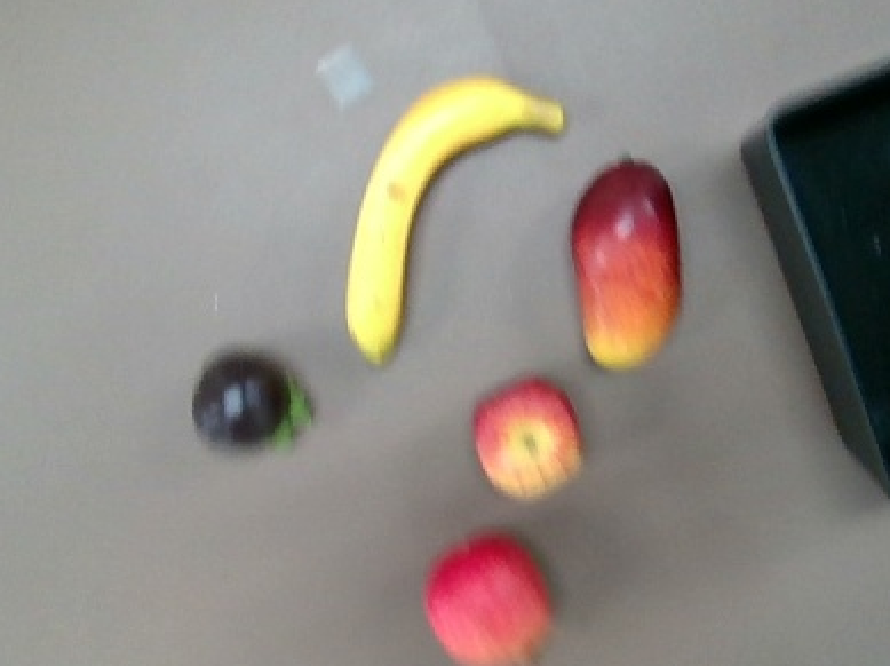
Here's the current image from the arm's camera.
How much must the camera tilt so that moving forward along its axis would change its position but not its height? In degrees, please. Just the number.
82

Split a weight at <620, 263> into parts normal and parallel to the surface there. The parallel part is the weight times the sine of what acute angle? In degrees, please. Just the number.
16

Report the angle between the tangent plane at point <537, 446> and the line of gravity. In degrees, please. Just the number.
82

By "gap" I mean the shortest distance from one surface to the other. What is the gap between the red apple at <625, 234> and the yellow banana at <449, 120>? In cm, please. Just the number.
4

